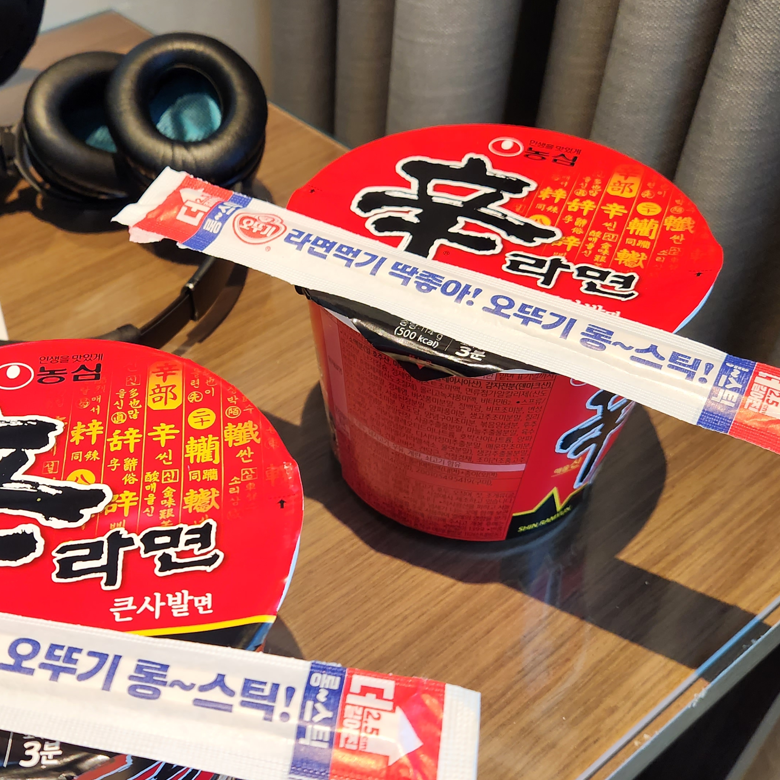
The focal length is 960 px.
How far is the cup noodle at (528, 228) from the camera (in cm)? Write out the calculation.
Edge pixels: (309, 296), (708, 296)
True size ~ 15.0 cm
Apparent size = 708 - 309 = 399 px
Distance = focal length * true size / apparent size = 960 * 15.0 / 399 = 36.1 cm
